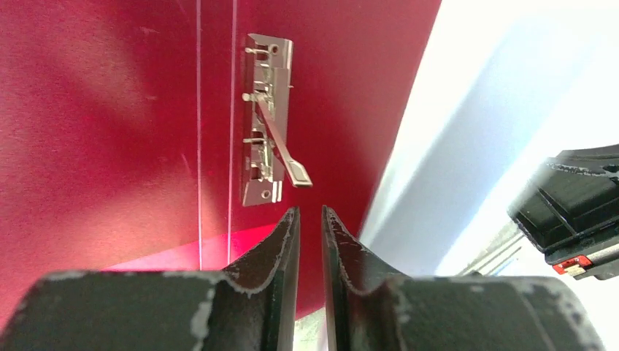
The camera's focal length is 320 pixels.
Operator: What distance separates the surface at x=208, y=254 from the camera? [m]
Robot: around 0.192 m
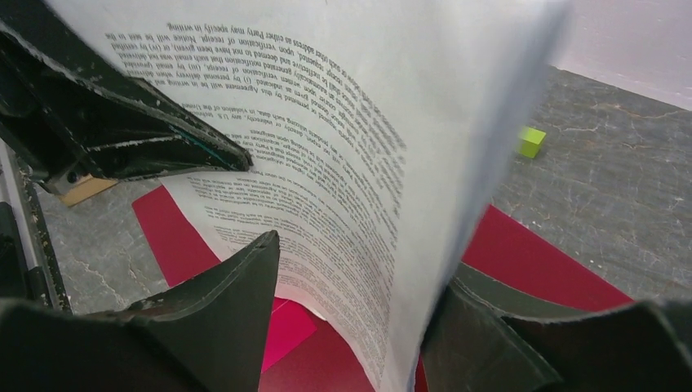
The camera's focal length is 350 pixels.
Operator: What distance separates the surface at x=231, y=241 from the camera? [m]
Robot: around 0.243 m
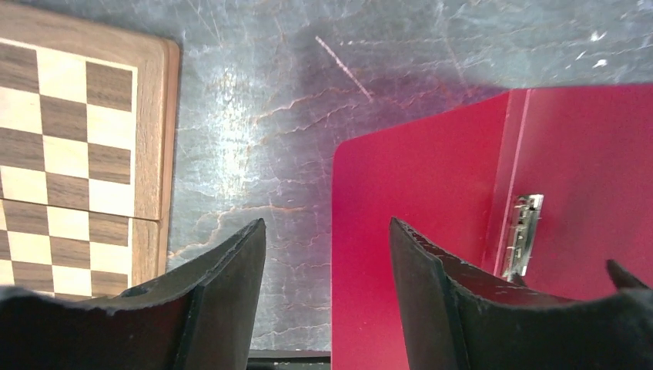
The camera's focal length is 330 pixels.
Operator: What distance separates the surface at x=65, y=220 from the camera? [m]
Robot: around 0.272 m
